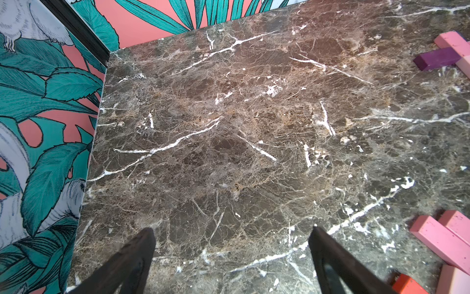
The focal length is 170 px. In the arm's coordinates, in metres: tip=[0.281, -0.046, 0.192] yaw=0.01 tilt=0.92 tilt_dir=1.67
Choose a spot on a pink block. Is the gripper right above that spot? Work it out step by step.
Pink block: pixel (421, 229)
Spot straight below the gripper: (245, 229)
Error right in the picture: about 0.232 m
Error up in the picture: about 0.000 m
Picture right, in the arm's axes = (cos(yaw), sin(yaw)) = (cos(0.01), sin(0.01)) = (1.000, 0.010)
Picture up, in the arm's axes = (-sin(yaw), cos(yaw)) = (-0.010, 1.000)
Move = error right * picture right + error up * picture up = 0.232 * (1.000, 0.010) + 0.000 * (-0.010, 1.000) = (0.232, 0.002) m
Target = tip + move = (0.281, -0.046) + (0.232, 0.002) = (0.513, -0.044) m
Length of the move = sqrt(0.232^2 + 0.002^2) = 0.232 m
Lined up (within 0.02 m)? 0.232 >= 0.02, so no
